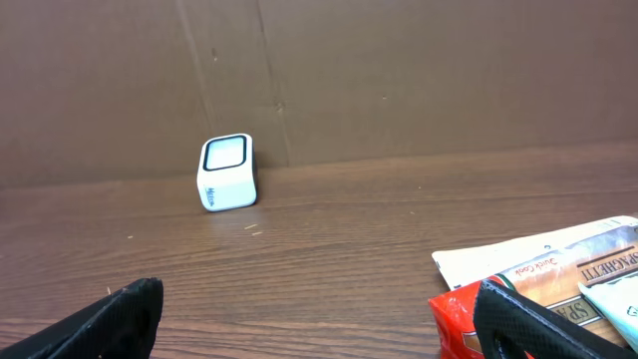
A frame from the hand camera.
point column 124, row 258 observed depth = 17.7 in
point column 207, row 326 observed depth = 12.7 in
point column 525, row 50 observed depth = 20.7 in
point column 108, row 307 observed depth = 2.9 in
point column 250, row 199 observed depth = 21.0 in
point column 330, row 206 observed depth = 19.7 in
